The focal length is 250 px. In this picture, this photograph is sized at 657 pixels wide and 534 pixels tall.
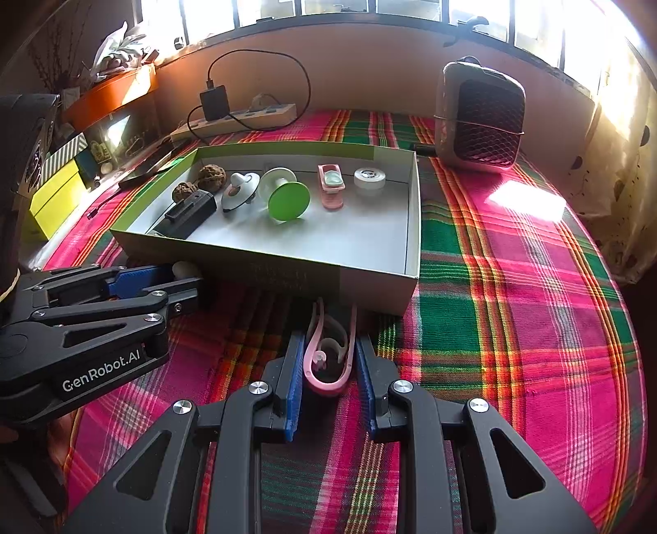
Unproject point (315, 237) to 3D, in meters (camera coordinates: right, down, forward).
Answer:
(-0.008, -0.028, 0.181)

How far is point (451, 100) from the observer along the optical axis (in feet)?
0.633

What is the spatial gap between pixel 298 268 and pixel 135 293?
0.106 meters

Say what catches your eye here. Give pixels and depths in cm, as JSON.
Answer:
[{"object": "plaid cloth", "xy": [513, 308], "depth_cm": 13.4}, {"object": "pink clip", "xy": [329, 362], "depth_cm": 11.1}, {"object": "white round puck", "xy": [370, 179], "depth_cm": 19.5}]

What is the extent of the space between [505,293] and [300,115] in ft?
1.464

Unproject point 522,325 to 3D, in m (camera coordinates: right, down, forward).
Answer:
(0.127, 0.033, 0.125)

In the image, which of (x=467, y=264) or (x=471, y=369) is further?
(x=467, y=264)

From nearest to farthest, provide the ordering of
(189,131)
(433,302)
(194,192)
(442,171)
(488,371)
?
(488,371) < (433,302) < (194,192) < (442,171) < (189,131)

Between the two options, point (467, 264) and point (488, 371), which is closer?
point (488, 371)

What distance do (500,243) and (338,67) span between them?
1.438 ft

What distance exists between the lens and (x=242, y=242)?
183mm

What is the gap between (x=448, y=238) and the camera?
0.584 ft

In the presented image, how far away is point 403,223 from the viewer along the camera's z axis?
0.186m

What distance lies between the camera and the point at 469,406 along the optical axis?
0.206 feet

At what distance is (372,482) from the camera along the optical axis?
0.084 metres

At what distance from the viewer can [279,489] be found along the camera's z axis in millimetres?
83

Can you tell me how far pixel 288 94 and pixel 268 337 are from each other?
50.4 centimetres

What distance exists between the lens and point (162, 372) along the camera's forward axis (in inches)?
4.71
